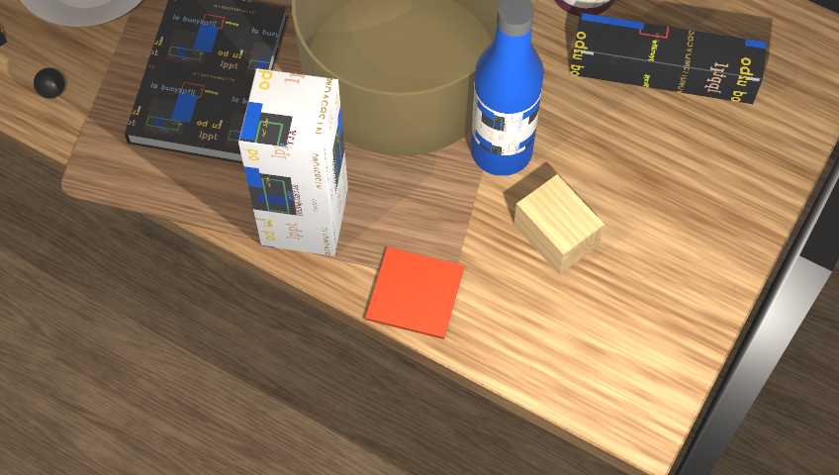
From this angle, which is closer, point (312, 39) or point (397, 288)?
point (397, 288)

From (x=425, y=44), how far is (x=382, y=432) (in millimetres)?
658

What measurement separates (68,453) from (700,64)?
100.0cm

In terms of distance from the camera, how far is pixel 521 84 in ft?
4.169

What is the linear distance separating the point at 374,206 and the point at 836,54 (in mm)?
486

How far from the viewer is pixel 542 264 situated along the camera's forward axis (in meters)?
1.366

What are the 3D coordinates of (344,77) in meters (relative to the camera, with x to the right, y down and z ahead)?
(-0.073, -0.156, 1.448)

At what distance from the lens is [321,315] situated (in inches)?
79.40

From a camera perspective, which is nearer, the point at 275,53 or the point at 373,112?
the point at 373,112

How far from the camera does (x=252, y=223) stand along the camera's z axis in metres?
1.383

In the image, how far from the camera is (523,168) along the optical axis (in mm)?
1410

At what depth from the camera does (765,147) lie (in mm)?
1420

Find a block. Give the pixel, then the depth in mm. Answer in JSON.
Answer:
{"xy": [558, 224], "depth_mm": 1335}

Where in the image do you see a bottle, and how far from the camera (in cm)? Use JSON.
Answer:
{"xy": [507, 93], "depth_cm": 127.6}

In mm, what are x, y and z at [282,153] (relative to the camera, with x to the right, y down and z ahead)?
(-111, -68, 1204)

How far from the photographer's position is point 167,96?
1.421 meters

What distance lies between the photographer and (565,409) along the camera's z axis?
1.305m

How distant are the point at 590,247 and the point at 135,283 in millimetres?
872

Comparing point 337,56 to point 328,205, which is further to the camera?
point 337,56
